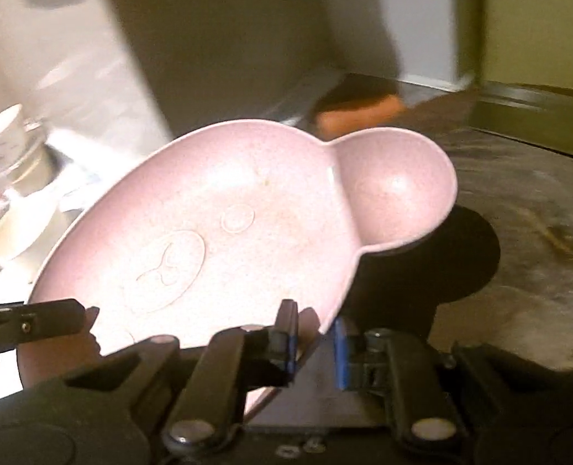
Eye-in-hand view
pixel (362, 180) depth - 0.187 meters.
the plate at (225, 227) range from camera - 0.204 meters.
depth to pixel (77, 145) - 0.504 meters.
